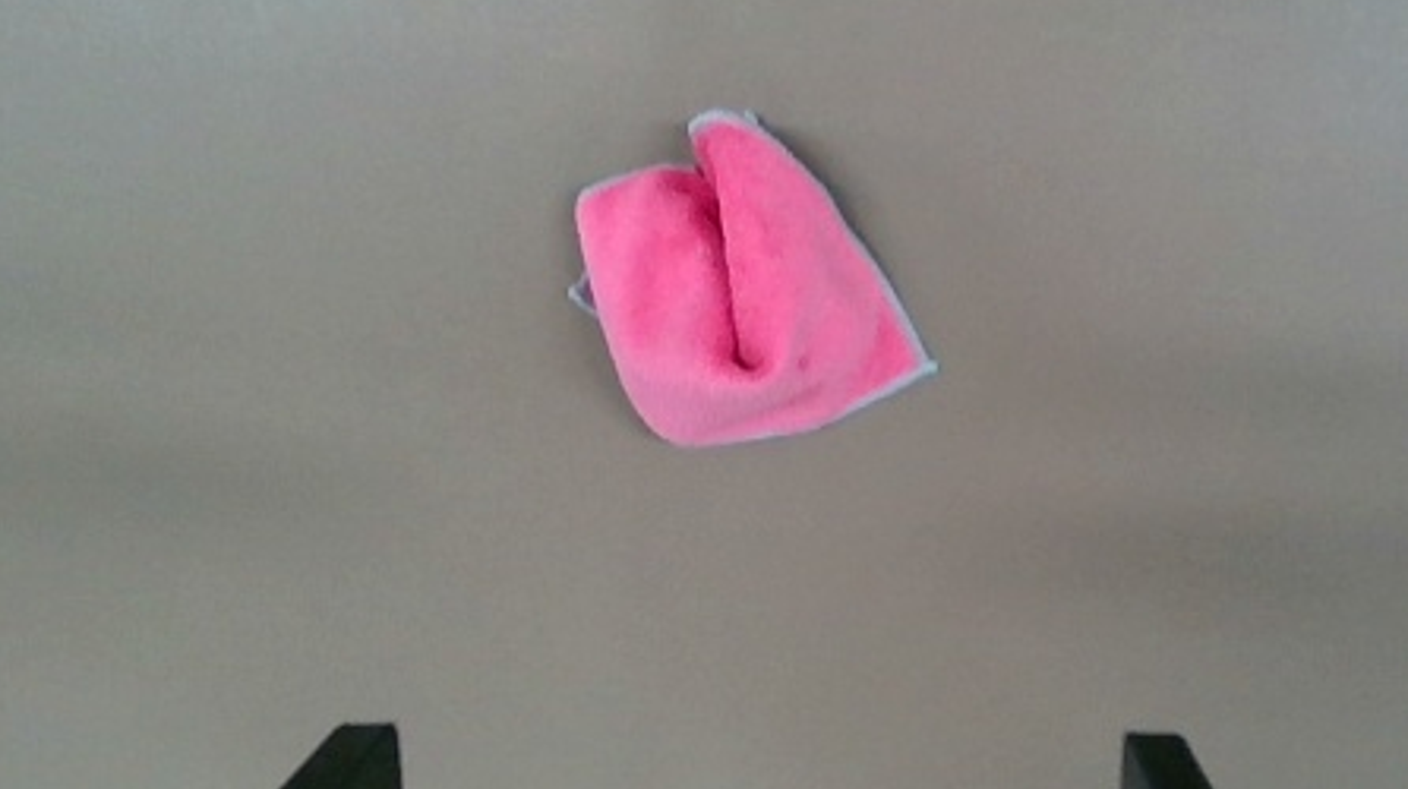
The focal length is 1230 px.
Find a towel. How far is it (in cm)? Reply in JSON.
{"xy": [743, 307], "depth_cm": 52.0}
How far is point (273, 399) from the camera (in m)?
0.59
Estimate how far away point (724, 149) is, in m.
0.53
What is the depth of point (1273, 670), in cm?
62.5
